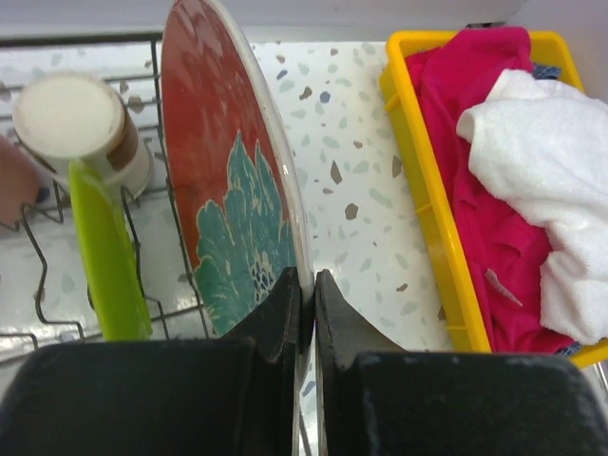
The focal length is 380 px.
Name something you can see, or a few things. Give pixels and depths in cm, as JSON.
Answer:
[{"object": "cream cup", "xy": [76, 119], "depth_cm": 24.1}, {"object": "red-and-teal plate", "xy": [228, 190], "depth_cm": 19.2}]

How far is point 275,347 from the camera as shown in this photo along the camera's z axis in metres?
0.07

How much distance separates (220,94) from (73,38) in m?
0.17

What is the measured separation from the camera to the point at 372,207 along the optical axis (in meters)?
0.41

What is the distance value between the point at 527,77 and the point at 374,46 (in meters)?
0.19

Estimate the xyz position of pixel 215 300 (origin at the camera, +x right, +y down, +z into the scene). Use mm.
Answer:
(-65, 45, 252)

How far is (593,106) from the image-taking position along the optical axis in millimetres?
365

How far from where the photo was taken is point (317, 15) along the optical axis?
446 millimetres

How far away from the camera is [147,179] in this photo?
322 mm

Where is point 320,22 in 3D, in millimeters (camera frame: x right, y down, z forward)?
(11, -259, 455)

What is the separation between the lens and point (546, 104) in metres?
0.33

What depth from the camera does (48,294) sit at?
12.14 inches

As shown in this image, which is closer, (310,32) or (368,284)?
(368,284)

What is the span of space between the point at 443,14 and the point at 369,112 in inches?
7.93

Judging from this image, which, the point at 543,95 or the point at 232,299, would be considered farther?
the point at 543,95

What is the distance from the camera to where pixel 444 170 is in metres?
0.36

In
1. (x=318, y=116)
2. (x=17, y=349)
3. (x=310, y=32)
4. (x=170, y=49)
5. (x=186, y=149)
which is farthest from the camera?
(x=310, y=32)

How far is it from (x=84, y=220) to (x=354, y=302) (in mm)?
261
